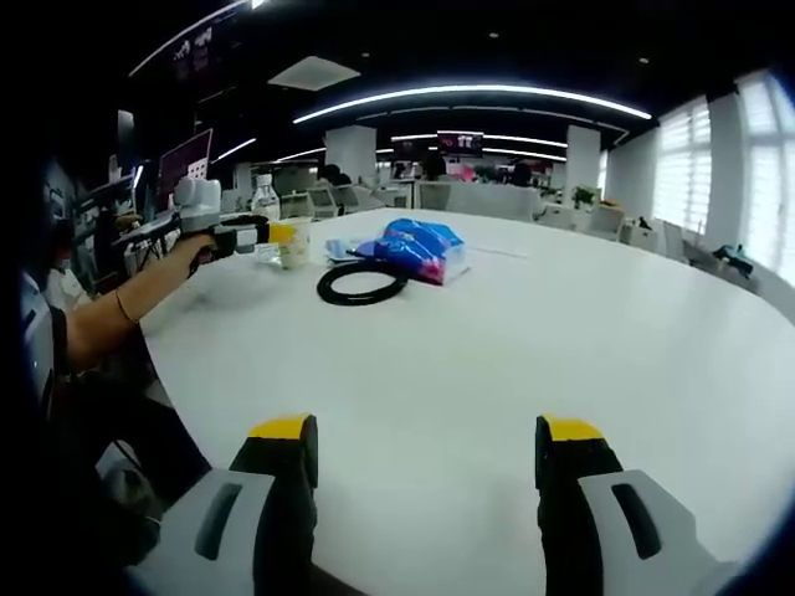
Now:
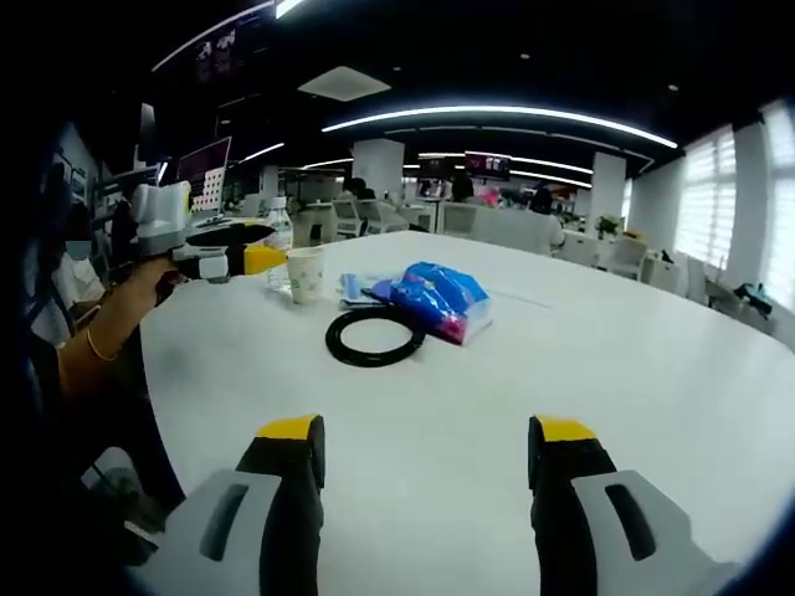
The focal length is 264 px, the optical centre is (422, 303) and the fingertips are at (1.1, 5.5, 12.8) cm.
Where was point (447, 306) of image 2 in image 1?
[427, 252]
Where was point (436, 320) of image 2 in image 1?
[417, 266]
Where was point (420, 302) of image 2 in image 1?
[401, 252]
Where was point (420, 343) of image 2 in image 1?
[403, 285]
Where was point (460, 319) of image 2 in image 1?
[439, 261]
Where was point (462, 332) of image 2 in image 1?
[441, 273]
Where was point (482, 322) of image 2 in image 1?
[460, 267]
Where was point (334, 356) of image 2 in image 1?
[325, 301]
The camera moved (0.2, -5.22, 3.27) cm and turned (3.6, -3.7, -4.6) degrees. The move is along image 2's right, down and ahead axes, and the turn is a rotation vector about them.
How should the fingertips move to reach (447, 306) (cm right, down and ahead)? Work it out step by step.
Same point in image 1: (427, 252)
Lens distortion: small
Without the rotation = (427, 252) rotated by (-3.6, 3.7, 4.6) degrees = (447, 270)
Shift in y = 270 - 306 = -36 px
Pixels from centre = 270 - 303 = -33 px
Depth = (focal length * move down - pixels from centre * move ahead) / shift = (264 * (-5.22) - (-33) * 3.27) / (-36) = (-1378.08 - (-107.91)) / (-36) = -1270.17 / (-36) = 35.3 cm
Right of the camera = (x - centre x) * depth / focal length = (447 - 422) * 35.3 / 264 = 3.3 cm
Down from the camera = (y - centre y) * depth / focal length = (306 - 303) * 35.3 / 264 = 0.4 cm
From the fingertips = (right, down, depth) - fingertips = (3.3, 0.4, 35.3) - (1.1, 5.5, 12.8) = (2.2, -5.1, 22.5) cm
Between the fingers? no
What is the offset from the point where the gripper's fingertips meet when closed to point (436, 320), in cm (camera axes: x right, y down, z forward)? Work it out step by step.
Same point in image 1: (417, 266)
Lens distortion: small
Without the rotation = (417, 266) rotated by (-3.6, 3.7, 4.6) degrees = (436, 283)
Shift in y = 283 - 320 = -37 px
Pixels from centre = 283 - 303 = -20 px
Depth = (focal length * move down - pixels from centre * move ahead) / shift = (264 * (-5.22) - (-20) * 3.27) / (-37) = (-1378.08 - (-65.4)) / (-37) = -1312.68 / (-37) = 35.5 cm
Right of the camera = (x - centre x) * depth / focal length = (436 - 422) * 35.5 / 264 = 1.9 cm
Down from the camera = (y - centre y) * depth / focal length = (320 - 303) * 35.5 / 264 = 2.3 cm
From the fingertips = (right, down, depth) - fingertips = (1.9, 2.3, 35.5) - (1.1, 5.5, 12.8) = (0.8, -3.2, 22.7) cm
Between the fingers? no
